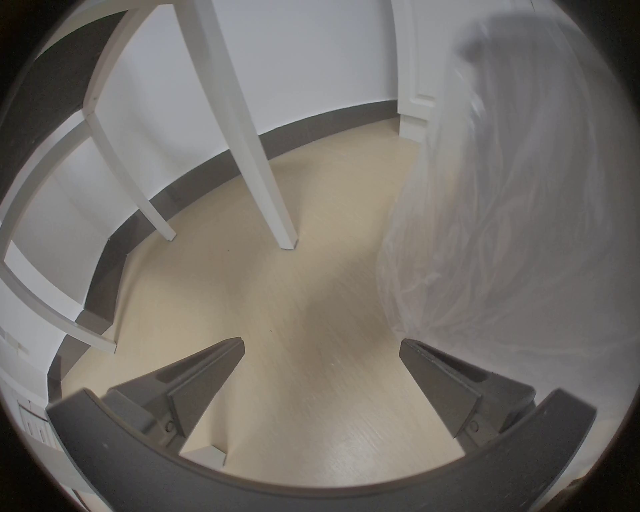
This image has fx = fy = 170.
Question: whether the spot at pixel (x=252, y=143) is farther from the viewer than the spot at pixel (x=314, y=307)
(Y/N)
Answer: N

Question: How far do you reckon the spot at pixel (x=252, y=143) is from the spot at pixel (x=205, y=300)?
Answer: 24.9 cm

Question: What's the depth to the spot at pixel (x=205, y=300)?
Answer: 25.3 cm

